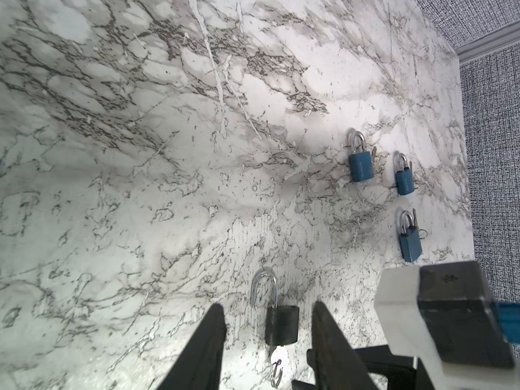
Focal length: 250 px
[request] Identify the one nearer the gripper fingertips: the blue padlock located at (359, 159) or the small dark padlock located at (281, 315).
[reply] Should be the small dark padlock.
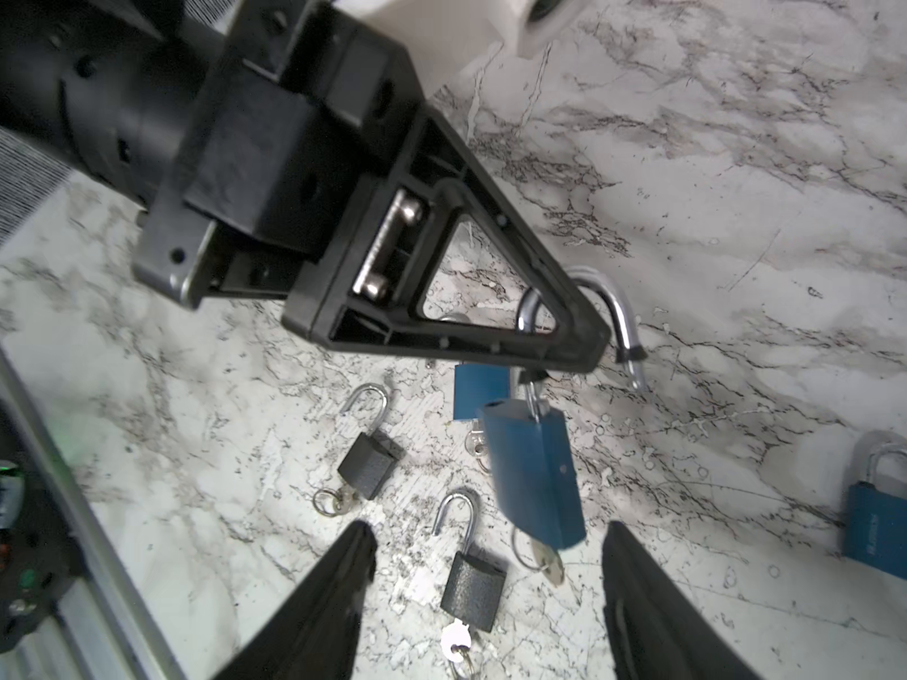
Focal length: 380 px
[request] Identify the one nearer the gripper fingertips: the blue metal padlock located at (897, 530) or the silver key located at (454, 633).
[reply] Should be the silver key.
